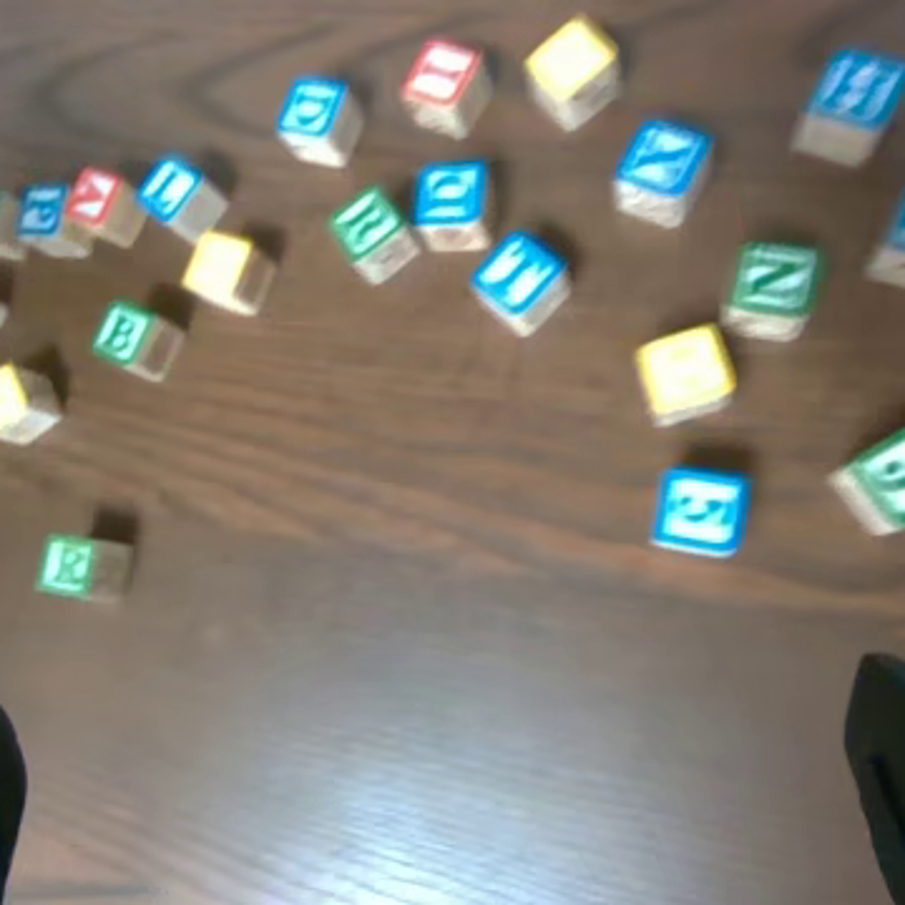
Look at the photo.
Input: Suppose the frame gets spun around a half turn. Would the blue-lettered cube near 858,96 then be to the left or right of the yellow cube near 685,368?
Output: Left.
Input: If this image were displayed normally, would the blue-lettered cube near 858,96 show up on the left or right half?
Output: Right.
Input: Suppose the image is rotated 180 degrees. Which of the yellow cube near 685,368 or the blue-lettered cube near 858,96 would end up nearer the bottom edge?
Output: The blue-lettered cube.
